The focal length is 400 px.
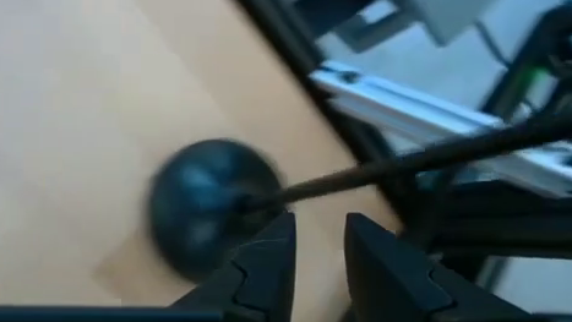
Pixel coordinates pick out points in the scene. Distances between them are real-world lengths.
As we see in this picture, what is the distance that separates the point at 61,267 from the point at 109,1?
11.5cm

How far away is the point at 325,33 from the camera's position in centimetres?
23.4

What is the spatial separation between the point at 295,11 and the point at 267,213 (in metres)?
0.117

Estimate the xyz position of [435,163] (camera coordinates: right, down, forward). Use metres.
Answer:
(0.039, 0.001, 0.103)

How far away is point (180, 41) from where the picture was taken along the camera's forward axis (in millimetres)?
190

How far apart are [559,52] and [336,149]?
0.856ft

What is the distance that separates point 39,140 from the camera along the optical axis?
152 millimetres

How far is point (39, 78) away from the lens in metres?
0.156

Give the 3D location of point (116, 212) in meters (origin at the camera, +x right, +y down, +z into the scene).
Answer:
(-0.069, 0.021, 0.162)

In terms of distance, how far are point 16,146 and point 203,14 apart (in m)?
0.105

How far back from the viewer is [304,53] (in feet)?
0.742

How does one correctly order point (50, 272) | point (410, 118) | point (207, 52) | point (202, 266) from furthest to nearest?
point (410, 118) → point (207, 52) → point (202, 266) → point (50, 272)

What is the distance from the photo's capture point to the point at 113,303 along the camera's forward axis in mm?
155

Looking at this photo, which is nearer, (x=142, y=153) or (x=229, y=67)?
(x=142, y=153)

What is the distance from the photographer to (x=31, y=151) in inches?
5.89

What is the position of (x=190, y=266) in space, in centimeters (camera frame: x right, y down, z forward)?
(-4.1, 4.5, 16.8)

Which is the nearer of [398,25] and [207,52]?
[207,52]

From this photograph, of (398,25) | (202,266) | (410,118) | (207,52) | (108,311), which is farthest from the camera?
(398,25)

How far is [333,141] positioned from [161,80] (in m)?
0.100

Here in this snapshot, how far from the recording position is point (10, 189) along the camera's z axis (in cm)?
14.4

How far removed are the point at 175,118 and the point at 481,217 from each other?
16.9cm

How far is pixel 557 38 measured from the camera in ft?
1.151

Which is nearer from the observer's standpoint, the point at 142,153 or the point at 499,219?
the point at 142,153
